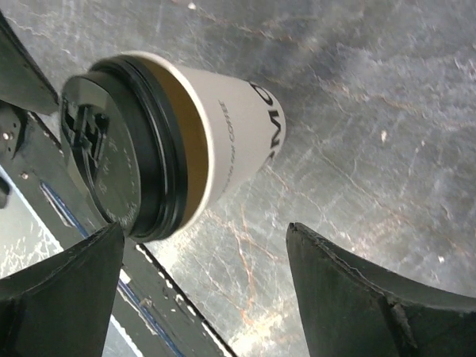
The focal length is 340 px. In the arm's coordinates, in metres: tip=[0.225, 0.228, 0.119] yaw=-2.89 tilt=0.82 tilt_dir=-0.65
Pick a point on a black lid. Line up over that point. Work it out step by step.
Black lid: pixel (121, 135)
Spot straight below the gripper: (295, 179)
Error right in the image ≈ -0.025 m
Error up in the image ≈ 0.042 m
Image right, in the arm's axes = (cos(yaw), sin(yaw)) = (cos(-2.89), sin(-2.89)) = (-0.969, -0.249)
Image up, in the arm's axes = (-sin(yaw), cos(yaw)) = (0.249, -0.969)
Move = error right × image right + error up × image up = -0.025 × (-0.969, -0.249) + 0.042 × (0.249, -0.969) = (0.035, -0.034) m
Goal = tip + move = (0.225, 0.228) + (0.035, -0.034) = (0.260, 0.194) m
Distance to move = √(0.035² + (-0.034)²) = 0.049 m
Lined up before the move (within 0.02 m)? 0.049 ≥ 0.02, so no
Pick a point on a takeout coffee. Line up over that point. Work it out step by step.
Takeout coffee: pixel (175, 128)
Spot straight below the gripper: (295, 179)
Error right in the image ≈ -0.006 m
Error up in the image ≈ 0.044 m
Image right, in the arm's axes = (cos(yaw), sin(yaw)) = (cos(-2.89), sin(-2.89)) = (-0.969, -0.249)
Image up, in the arm's axes = (-sin(yaw), cos(yaw)) = (0.249, -0.969)
Move = error right × image right + error up × image up = -0.006 × (-0.969, -0.249) + 0.044 × (0.249, -0.969) = (0.017, -0.041) m
Goal = tip + move = (0.225, 0.228) + (0.017, -0.041) = (0.242, 0.187) m
Distance to move = √(0.017² + (-0.041)²) = 0.044 m
Lined up before the move (within 0.02 m)? 0.044 ≥ 0.02, so no
